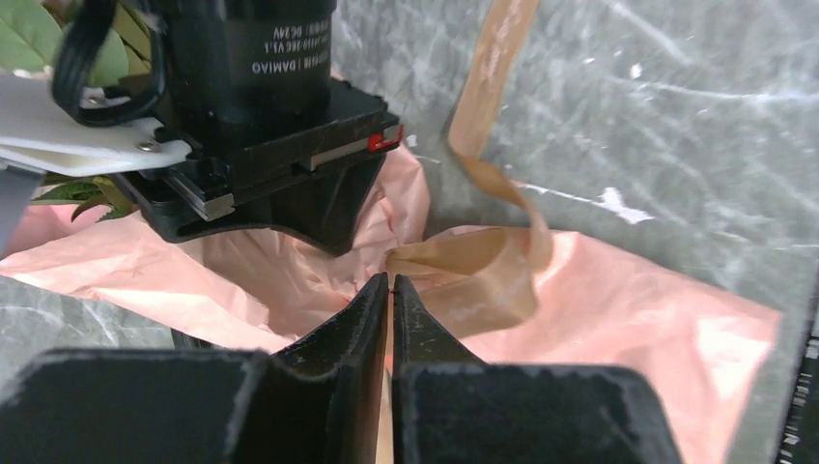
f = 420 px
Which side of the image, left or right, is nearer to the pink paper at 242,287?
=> left
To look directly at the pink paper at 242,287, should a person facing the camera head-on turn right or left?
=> right
